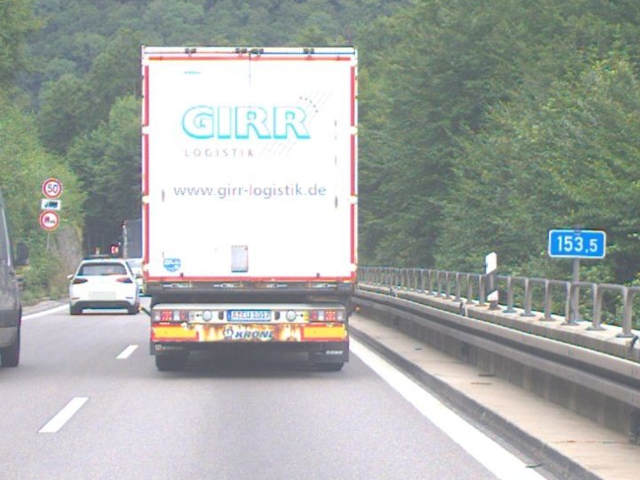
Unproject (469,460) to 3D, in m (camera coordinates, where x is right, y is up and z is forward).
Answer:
(1.08, -1.58, 21.95)

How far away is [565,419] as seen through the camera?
2440 cm

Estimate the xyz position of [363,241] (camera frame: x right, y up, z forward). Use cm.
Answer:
(50, -1, 3507)

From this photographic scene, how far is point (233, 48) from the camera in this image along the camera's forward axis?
35032 mm

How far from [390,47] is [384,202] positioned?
1.77 metres

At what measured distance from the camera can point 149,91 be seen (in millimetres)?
34535

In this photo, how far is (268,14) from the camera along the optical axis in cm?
3494

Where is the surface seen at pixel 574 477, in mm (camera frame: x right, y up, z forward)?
(1684, -1559, 20039)

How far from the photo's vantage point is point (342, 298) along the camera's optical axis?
35337 mm

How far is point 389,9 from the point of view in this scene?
115ft

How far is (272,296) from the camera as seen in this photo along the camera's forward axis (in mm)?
38861

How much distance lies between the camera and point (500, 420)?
26.7 m

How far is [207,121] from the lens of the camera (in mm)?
35028
